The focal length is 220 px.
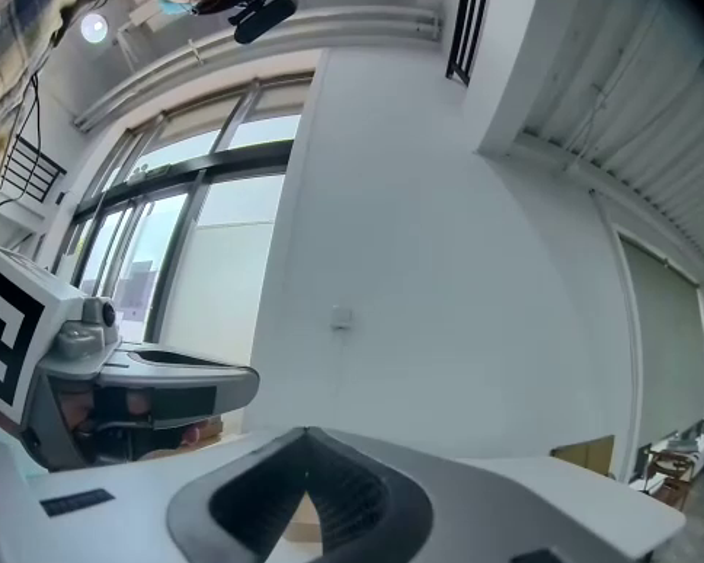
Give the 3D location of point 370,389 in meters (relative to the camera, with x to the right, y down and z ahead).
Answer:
(0.080, 0.411, 0.789)

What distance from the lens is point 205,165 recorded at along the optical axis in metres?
1.573

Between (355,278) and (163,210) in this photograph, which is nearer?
(355,278)

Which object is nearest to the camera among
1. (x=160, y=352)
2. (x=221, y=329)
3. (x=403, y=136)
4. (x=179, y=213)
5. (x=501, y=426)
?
(x=160, y=352)

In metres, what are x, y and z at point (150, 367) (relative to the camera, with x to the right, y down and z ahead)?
(-0.115, 0.046, 0.087)

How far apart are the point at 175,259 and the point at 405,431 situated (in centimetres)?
180.3

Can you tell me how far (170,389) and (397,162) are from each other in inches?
54.69

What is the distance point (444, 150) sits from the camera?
1257 millimetres

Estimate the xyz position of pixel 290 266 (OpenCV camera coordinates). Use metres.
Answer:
(-0.277, -0.070, 0.972)

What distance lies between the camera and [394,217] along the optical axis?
1.070 m

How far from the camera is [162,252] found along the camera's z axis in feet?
4.476

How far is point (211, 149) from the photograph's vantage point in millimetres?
1686

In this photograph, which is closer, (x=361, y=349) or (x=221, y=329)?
(x=361, y=349)

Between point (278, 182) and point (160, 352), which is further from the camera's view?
point (278, 182)

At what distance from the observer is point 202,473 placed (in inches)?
1.79

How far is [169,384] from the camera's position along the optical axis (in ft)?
0.274

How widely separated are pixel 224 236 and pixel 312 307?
1.022 meters

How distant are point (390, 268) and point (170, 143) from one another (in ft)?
9.829

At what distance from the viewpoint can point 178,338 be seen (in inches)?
45.52

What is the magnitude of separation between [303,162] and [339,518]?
4.643 feet

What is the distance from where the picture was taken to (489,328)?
87.9 cm

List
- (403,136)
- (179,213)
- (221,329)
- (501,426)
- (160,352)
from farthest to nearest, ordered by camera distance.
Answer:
1. (179,213)
2. (403,136)
3. (221,329)
4. (501,426)
5. (160,352)

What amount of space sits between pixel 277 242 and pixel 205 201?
1.169m
